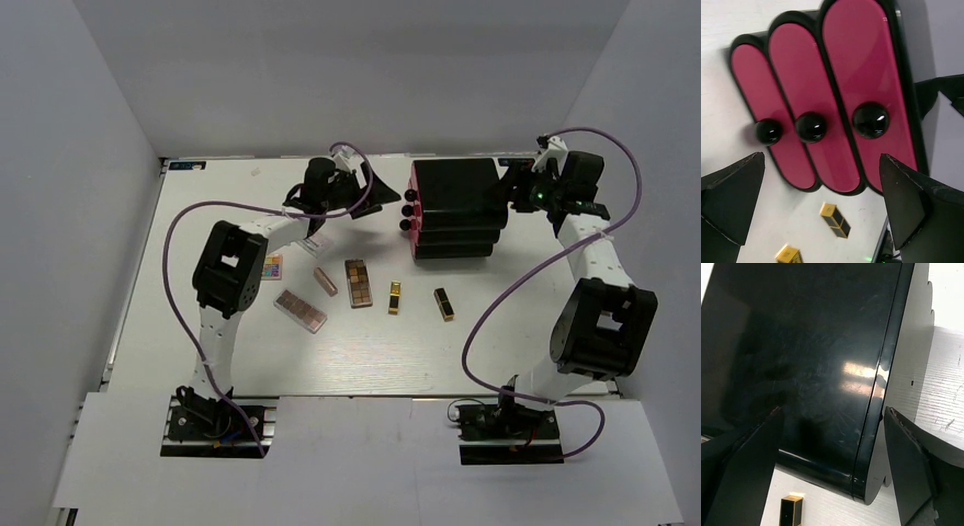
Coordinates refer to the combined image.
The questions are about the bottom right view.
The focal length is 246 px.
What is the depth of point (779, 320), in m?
0.186
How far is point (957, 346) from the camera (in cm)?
31.0
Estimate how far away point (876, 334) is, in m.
0.154
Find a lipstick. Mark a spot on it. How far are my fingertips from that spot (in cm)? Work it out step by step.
Where the fingertips would meet: pixel (833, 413), depth: about 14.9 cm
Lipstick: pixel (790, 513), depth: about 33.2 cm
Forward = object depth - fingertip depth = 33.2 - 14.9 = 18.3 cm
Right of the fingertips: about -6.6 cm
Down from the fingertips: about 15.8 cm
Straight-line distance = sqrt(forward^2 + right^2 + down^2) = sqrt(18.3^2 + (-6.6)^2 + 15.8^2) = 25.1 cm
